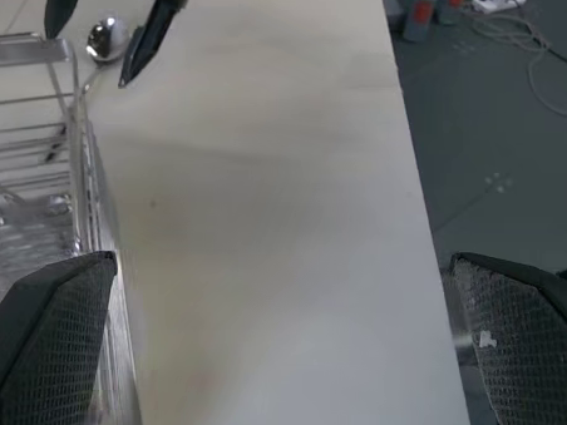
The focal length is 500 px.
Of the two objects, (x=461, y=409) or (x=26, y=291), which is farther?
(x=461, y=409)

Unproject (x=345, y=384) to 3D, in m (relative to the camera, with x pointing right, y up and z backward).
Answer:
(0.036, -0.101, -0.290)

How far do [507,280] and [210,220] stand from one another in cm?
28.2

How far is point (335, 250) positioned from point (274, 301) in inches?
2.41

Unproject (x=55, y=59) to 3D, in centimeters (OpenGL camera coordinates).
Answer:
(-11.9, 8.0, -25.1)

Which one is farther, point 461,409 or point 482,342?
point 461,409

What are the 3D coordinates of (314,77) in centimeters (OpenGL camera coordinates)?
(2.8, 12.7, -47.7)

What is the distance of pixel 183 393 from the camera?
10.84 inches

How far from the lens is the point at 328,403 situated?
282 mm

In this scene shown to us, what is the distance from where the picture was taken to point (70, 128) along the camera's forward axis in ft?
0.702

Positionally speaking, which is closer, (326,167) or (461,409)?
(461,409)

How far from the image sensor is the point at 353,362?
0.299m

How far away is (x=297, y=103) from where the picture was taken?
0.449 metres

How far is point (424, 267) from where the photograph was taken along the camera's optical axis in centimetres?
34.9

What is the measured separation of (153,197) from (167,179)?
20mm

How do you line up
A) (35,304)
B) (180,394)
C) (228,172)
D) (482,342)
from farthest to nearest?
(228,172), (180,394), (482,342), (35,304)

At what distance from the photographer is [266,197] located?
374mm

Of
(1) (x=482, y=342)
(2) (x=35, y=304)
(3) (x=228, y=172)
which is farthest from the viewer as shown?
(3) (x=228, y=172)

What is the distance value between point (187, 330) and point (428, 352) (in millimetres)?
148

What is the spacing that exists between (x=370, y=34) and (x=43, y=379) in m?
0.531

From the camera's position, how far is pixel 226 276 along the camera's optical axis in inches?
12.83

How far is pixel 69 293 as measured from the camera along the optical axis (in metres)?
0.076
